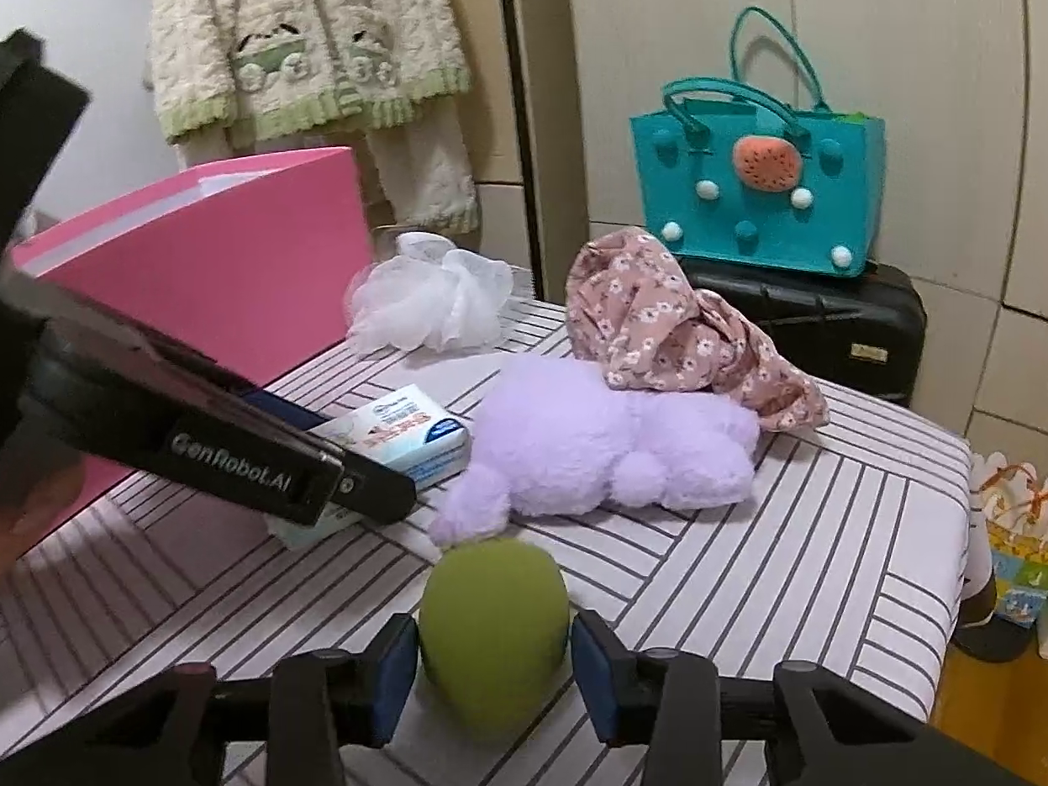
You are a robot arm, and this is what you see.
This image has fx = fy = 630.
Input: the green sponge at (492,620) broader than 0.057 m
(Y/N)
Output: N
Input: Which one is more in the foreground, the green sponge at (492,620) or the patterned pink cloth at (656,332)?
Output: the green sponge
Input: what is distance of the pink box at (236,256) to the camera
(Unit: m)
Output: 0.274 m
